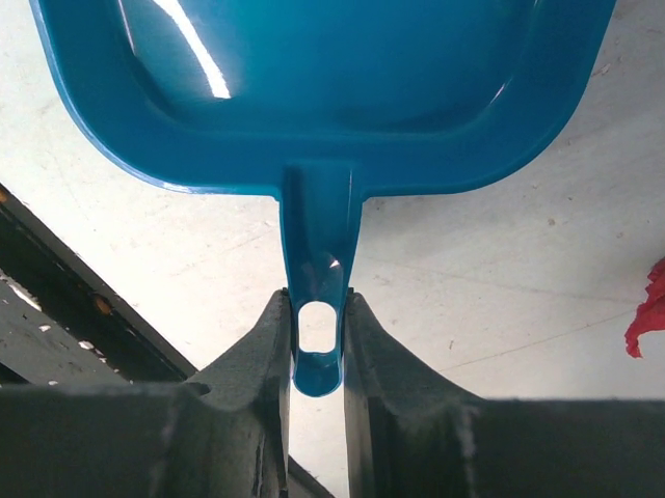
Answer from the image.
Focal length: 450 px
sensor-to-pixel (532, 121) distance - 11.6 centimeters
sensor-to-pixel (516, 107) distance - 12.3 centimeters
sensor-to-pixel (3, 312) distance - 17.4 centimeters
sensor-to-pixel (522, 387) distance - 24.8 centimeters
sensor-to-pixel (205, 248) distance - 16.6 centimeters
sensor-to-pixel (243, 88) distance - 12.7 centimeters
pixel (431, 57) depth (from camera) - 12.4 centimeters
